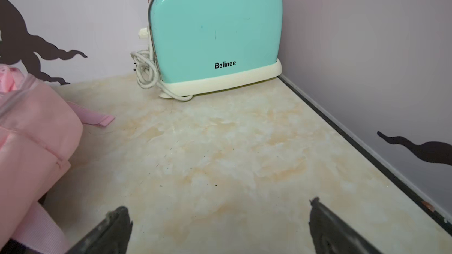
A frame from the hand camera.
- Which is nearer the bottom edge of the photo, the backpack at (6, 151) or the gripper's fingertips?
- The gripper's fingertips are nearer the bottom of the photo than the backpack at (6, 151).
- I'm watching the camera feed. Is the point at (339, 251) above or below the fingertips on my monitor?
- In the frame, the point at (339, 251) is below the fingertips.
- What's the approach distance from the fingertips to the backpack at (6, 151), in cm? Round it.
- I'd say 4 cm.
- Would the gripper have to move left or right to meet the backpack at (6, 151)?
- From what I can see, left.
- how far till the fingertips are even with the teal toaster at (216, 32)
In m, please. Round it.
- Approximately 0.29 m.
